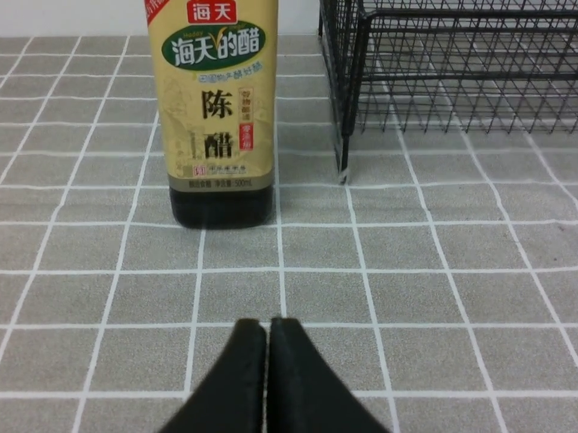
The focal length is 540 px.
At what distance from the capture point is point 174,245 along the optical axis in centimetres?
33.2

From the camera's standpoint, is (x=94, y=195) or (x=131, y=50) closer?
(x=94, y=195)

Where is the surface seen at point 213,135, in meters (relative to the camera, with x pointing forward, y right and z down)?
(0.301, -0.042, -0.045)

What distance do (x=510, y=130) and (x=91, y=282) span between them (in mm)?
329

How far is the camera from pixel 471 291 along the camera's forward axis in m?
0.313

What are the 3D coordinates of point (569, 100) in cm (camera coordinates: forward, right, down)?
(46.8, 23.1, -9.6)

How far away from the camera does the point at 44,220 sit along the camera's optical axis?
345 mm

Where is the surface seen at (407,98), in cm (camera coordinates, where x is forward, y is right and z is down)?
(46.4, 9.8, -9.8)

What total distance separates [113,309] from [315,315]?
11.1 centimetres

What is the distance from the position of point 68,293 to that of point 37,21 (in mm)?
364

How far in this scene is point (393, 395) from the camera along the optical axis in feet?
0.861

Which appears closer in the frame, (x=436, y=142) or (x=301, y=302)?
(x=301, y=302)

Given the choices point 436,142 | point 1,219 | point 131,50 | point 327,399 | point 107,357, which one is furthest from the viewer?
point 131,50

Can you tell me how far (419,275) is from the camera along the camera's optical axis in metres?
0.320

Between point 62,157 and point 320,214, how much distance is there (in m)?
0.197

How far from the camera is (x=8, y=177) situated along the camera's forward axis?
1.234ft

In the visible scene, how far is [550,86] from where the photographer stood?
1.586 ft

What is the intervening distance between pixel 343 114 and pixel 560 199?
15.6cm

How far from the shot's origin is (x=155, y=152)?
15.90 inches

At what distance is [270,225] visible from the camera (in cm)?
34.8

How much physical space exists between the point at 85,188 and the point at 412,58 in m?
0.321

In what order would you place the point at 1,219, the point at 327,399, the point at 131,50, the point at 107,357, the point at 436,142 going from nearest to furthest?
the point at 327,399
the point at 107,357
the point at 1,219
the point at 436,142
the point at 131,50
